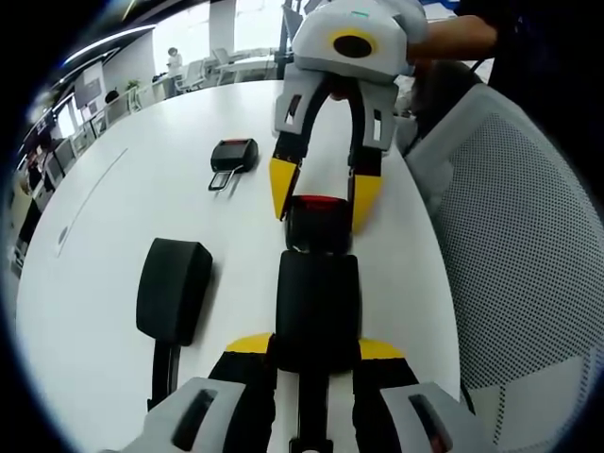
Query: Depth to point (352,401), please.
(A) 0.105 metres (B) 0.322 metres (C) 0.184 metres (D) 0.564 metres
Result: A
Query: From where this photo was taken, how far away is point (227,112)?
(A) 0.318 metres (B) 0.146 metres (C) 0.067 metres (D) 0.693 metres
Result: A
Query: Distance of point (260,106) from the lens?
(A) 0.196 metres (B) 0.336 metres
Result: B
